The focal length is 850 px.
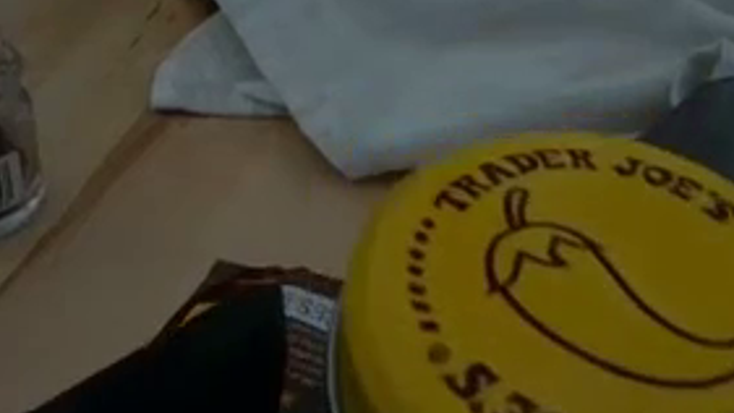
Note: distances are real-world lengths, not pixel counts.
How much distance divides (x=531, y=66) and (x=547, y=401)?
0.262 meters

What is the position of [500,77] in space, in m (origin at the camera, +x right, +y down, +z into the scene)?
(0.051, -0.049, 0.315)

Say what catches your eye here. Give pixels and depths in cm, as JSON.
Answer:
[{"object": "yellow lid", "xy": [599, 356], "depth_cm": 7.2}]

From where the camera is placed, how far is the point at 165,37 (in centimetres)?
37.9

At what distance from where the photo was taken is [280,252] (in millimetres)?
273

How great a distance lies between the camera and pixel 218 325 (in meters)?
0.093

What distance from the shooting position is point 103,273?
259 mm

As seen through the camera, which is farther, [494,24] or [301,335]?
[494,24]

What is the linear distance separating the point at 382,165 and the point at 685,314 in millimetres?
230

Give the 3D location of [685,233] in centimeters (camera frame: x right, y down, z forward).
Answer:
(3.2, 0.3, 8.2)

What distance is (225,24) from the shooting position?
1.165ft

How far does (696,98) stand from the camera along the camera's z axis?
293 mm

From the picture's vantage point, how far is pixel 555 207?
84 millimetres

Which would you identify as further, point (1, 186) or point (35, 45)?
point (35, 45)

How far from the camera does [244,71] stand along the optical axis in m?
0.340

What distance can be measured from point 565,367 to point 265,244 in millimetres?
211

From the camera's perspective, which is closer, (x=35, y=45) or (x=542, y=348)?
(x=542, y=348)

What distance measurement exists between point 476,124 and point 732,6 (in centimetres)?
11.7
